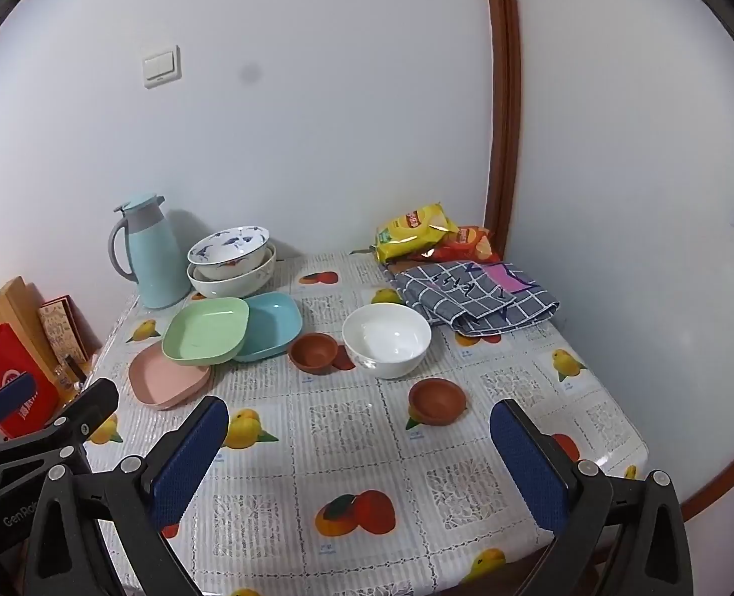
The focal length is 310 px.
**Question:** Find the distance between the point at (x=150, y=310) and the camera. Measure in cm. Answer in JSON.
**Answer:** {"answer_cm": 56.5}

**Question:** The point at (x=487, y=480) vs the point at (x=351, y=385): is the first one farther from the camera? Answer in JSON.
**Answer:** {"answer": false}

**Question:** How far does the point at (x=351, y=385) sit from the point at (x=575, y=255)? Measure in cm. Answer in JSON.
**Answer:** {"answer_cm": 53.7}

